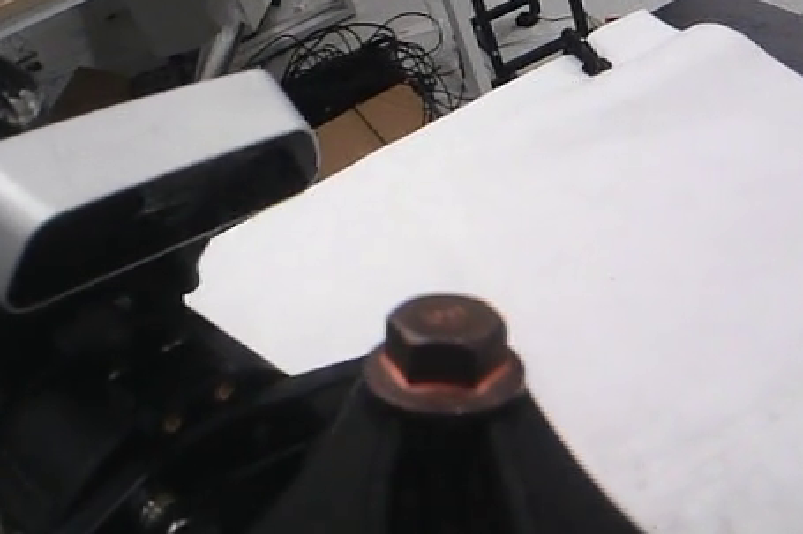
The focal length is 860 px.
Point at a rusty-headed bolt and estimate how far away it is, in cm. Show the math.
Location: (447, 360)
Endpoints: (371, 354), (514, 354)
Apparent size = 514 - 371 = 143 px
Physical size: about 1.8 cm
Distance = focal length * physical size / apparent size = 860 * 1.8 / 143 = 10.8 cm
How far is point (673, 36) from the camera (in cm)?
72.0
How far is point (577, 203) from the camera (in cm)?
59.5
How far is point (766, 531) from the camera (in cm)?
37.9
